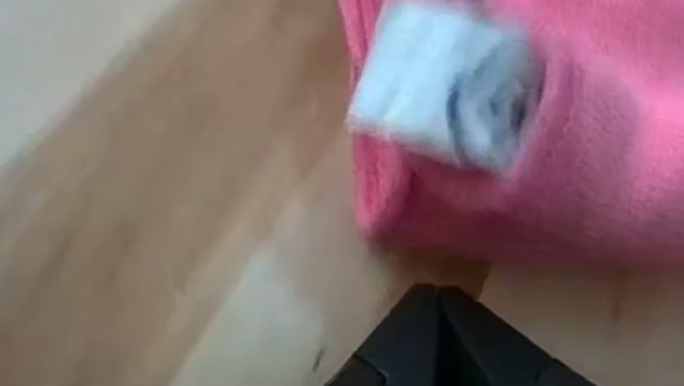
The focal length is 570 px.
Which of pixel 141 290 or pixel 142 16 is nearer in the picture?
pixel 141 290

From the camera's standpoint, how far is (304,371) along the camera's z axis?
10.5cm

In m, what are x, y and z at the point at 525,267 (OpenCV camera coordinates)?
(0.041, 0.017, 0.124)

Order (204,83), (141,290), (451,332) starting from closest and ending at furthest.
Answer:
(451,332), (141,290), (204,83)

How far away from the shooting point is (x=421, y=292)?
0.10 m

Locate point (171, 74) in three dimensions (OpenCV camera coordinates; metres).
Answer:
(-0.035, -0.024, 0.122)

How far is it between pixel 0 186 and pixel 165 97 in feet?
0.11

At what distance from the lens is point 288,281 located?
111 mm

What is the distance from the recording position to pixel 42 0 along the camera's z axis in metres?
0.12

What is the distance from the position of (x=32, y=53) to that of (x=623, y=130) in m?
0.11

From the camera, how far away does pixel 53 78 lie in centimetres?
11.5

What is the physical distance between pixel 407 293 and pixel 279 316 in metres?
0.03

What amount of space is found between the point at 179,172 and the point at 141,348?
34mm

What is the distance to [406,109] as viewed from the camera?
8.6 centimetres

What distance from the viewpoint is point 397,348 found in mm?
75

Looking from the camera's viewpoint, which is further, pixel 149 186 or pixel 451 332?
pixel 149 186

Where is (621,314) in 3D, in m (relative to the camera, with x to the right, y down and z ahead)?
(0.067, 0.029, 0.129)

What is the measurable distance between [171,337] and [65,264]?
0.87 inches

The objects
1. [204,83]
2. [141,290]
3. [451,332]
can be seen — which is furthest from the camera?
[204,83]

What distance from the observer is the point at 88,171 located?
109mm

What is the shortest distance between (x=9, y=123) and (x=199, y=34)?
0.04 meters

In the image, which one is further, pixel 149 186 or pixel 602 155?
pixel 149 186

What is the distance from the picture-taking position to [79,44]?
119mm
